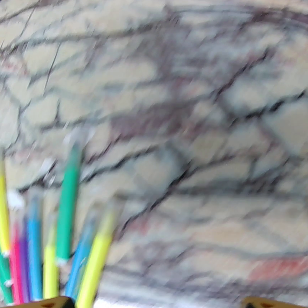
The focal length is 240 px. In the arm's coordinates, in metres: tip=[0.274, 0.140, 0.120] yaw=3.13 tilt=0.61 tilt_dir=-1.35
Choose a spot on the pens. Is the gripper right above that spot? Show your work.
Pens: at (35, 249)
Going straight down, the gripper lands at: (184, 244)
Gap right in the image ≈ -0.155 m
Gap up in the image ≈ -0.016 m
Image right, in the arm's axes = (cos(yaw), sin(yaw)) = (cos(3.13), sin(3.13)) = (-1.000, 0.012)
Image up, in the arm's axes = (-sin(yaw), cos(yaw)) = (-0.012, -1.000)
Move = gap right * image right + gap up * image up = -0.155 * (-1.000, 0.012) + (-0.016) * (-0.012, -1.000) = (0.155, 0.014) m
Target = tip + move = (0.274, 0.140) + (0.155, 0.014) = (0.429, 0.154) m
Length of the move = sqrt(0.155^2 + 0.014^2) = 0.156 m
Lined up (within 0.02 m)? 0.156 >= 0.02, so no
